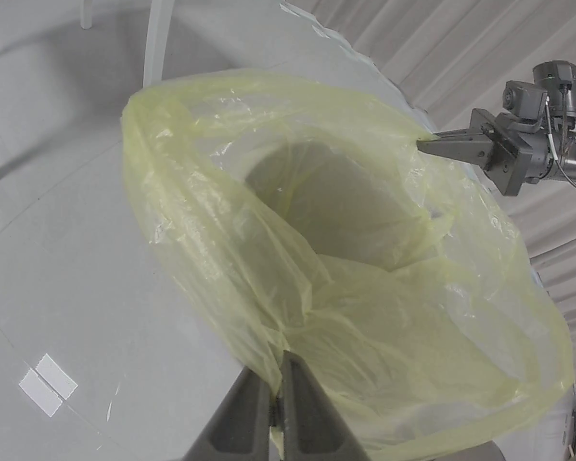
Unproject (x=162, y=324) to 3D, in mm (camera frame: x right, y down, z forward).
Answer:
(-166, 126, 297)

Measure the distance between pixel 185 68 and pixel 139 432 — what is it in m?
0.702

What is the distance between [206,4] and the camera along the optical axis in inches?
27.03

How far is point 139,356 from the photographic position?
0.872 feet

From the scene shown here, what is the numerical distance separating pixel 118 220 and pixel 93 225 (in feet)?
0.124

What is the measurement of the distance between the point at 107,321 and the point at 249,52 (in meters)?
0.771

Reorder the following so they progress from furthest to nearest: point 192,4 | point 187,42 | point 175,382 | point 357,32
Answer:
1. point 357,32
2. point 192,4
3. point 187,42
4. point 175,382

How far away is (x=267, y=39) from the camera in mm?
734

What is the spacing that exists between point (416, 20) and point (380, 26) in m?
0.164

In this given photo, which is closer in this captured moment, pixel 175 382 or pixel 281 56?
pixel 175 382

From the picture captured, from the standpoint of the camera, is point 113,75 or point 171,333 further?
point 113,75

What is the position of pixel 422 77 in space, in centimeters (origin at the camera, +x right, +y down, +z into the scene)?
(64.7, -71.4, 98.5)

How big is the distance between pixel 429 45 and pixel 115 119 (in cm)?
126.0

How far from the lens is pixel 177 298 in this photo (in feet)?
1.052

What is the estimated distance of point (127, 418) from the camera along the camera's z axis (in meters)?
0.226

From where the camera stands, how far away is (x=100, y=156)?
0.333m

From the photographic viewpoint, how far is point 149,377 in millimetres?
261

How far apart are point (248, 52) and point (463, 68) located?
0.955m

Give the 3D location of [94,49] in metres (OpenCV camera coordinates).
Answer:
(-0.445, -0.427, 0.394)

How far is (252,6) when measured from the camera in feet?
2.729

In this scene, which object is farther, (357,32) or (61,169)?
(357,32)

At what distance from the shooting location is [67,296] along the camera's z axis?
24.5cm

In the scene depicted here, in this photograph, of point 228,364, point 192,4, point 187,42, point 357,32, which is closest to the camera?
point 228,364
